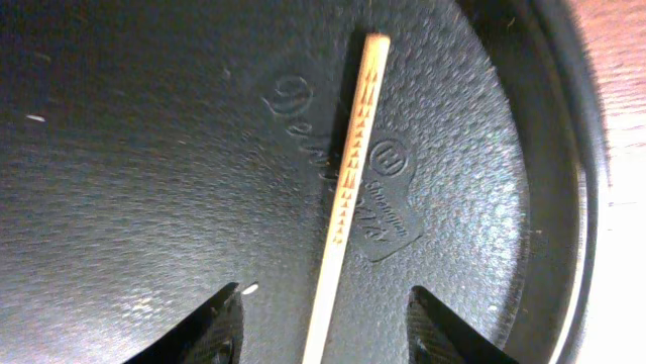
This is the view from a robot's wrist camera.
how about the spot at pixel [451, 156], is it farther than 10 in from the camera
No
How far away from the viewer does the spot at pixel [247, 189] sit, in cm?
12.6 cm
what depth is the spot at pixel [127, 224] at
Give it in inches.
5.1 in
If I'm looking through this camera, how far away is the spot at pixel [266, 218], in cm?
13.0 cm
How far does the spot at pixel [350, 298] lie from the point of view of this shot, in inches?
5.7 in
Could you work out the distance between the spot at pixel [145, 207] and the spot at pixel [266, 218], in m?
0.048 m
